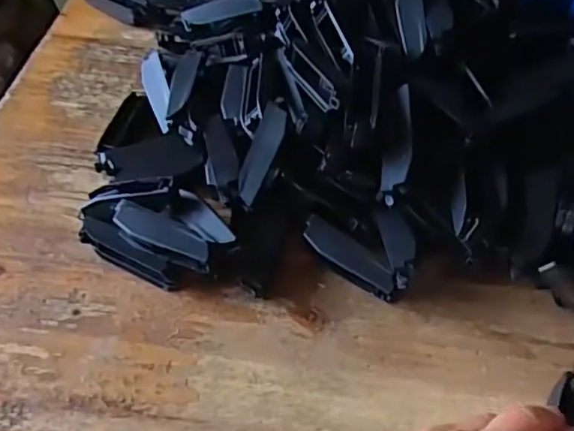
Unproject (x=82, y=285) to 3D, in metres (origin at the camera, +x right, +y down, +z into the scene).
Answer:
(-0.125, 0.044, 0.348)

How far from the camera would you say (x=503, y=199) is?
33.2cm

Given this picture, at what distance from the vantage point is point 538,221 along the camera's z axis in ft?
1.077

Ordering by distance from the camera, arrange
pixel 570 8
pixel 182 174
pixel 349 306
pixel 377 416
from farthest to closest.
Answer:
pixel 570 8
pixel 182 174
pixel 349 306
pixel 377 416

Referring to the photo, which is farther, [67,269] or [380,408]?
[67,269]

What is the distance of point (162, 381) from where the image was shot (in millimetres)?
308

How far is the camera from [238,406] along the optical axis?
0.299 meters

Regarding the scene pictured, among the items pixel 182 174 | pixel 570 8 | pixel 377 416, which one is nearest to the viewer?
pixel 377 416

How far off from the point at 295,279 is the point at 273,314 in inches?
1.06

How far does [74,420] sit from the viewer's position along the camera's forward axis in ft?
0.967

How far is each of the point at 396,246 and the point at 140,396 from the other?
0.166m

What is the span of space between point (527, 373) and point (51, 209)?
1.043 feet

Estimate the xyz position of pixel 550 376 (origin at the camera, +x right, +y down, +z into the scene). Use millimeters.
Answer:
(149, 91, 308)

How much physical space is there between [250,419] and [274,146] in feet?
0.534

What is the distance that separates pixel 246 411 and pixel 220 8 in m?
0.314

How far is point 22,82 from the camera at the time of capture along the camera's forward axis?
1.529 ft

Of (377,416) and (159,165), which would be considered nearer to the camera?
(377,416)

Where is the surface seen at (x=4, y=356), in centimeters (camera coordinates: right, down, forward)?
(-16.0, 8.1, 32.0)

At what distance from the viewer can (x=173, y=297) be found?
0.340 meters

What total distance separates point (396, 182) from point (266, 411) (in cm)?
14.9

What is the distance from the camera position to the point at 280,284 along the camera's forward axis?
34.5 centimetres

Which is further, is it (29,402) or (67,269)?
(67,269)

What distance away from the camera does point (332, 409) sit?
0.978 feet
